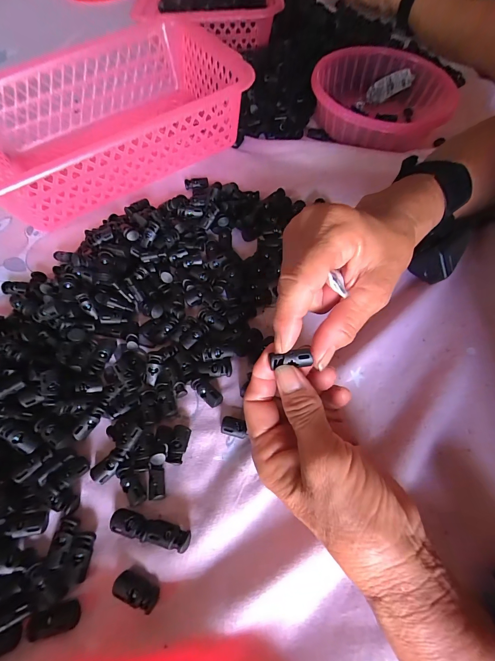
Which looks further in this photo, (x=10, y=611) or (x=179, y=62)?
(x=179, y=62)

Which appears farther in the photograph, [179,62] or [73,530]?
[179,62]

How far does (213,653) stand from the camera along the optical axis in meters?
0.176

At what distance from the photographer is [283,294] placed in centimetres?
18.2

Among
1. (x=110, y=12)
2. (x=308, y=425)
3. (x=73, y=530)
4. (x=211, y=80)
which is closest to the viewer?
(x=308, y=425)

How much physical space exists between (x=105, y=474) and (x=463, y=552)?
0.243 m

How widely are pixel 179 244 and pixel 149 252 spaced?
3.4cm

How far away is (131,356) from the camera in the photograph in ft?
0.870

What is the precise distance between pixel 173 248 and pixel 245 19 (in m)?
0.359

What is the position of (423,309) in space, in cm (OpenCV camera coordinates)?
(15.9, -1.9, 28.2)

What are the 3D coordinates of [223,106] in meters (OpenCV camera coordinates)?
(-0.024, -0.232, 0.324)

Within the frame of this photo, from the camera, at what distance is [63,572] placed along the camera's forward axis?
197 millimetres

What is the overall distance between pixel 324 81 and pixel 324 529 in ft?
1.579

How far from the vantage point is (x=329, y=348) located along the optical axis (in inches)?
7.74

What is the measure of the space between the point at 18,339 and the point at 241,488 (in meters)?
0.211

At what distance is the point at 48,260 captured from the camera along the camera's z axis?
32.3cm

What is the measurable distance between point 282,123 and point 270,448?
1.294 feet

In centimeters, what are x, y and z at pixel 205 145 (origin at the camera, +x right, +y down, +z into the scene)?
(-4.8, -21.2, 35.7)

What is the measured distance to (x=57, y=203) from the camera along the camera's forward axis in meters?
0.317

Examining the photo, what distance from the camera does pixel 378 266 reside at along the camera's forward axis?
197 millimetres

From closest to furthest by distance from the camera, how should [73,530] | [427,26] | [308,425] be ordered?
[308,425], [73,530], [427,26]

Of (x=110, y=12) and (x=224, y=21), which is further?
(x=110, y=12)

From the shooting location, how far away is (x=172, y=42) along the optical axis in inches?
15.92
